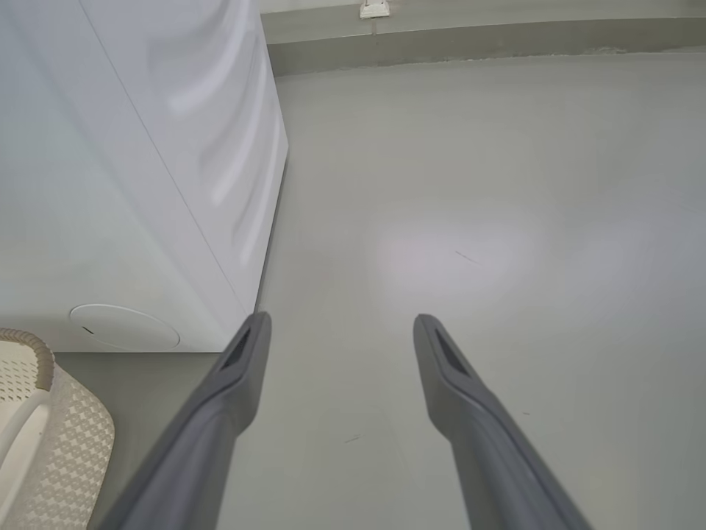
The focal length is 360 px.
### What's the z-distance of the wall skirting at x=521, y=37 from the camera?
The wall skirting at x=521, y=37 sits about 0.781m away.

